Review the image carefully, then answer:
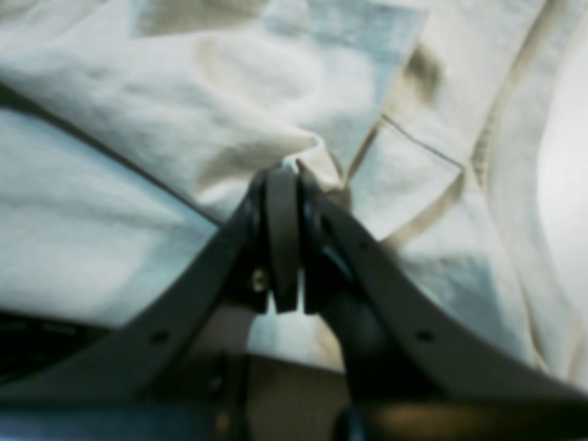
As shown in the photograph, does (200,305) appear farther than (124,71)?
No

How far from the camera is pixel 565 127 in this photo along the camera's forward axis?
0.14 metres

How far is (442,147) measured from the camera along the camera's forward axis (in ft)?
0.44

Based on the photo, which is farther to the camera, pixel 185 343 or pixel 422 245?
pixel 422 245

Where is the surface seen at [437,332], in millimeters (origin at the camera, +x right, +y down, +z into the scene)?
(25, 19, 58)

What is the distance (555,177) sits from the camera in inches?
5.45

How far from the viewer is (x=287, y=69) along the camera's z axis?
0.14 metres

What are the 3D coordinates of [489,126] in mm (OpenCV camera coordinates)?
(83, -40, 142)

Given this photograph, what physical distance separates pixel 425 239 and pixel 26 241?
0.559ft

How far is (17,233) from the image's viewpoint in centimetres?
14.7

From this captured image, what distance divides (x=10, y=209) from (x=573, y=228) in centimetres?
24.1

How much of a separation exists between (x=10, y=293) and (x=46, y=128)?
0.07 meters

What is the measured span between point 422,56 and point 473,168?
0.166 ft

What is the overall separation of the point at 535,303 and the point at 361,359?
0.328ft

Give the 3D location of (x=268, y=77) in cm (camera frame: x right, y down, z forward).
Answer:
(-1.0, -5.7, 13.4)

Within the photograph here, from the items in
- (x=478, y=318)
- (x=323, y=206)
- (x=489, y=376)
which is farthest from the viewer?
(x=478, y=318)

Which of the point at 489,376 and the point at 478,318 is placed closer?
the point at 489,376

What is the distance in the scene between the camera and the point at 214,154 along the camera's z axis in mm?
127

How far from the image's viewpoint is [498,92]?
0.14 metres

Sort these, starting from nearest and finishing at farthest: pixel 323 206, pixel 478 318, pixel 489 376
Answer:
pixel 489 376 → pixel 323 206 → pixel 478 318

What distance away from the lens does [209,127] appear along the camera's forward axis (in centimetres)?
12.6

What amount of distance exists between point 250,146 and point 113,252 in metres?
0.08

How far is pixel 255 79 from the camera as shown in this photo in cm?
13.3
